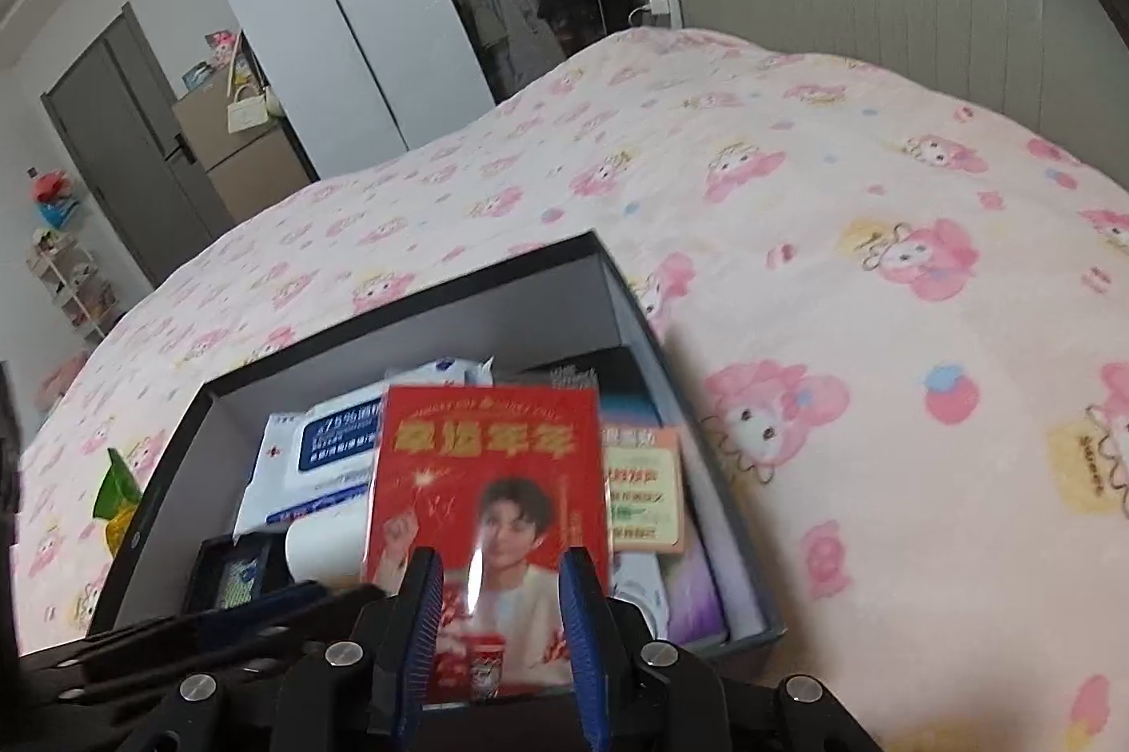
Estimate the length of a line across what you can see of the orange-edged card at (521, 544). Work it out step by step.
Actual span ≈ 9.0 cm
Endpoints: (367, 544), (608, 544)
Apparent span = 608 - 367 = 241 px
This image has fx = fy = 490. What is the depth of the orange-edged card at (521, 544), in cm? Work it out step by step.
Depth = focal length * actual span / apparent span = 490 * 9.0 / 241 = 18.3 cm
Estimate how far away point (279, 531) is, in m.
0.245
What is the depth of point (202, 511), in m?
0.287
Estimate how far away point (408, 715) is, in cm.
7.2
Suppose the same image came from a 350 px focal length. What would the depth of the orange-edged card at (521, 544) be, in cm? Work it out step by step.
Depth = focal length * actual span / apparent span = 350 * 9.0 / 241 = 13.1 cm
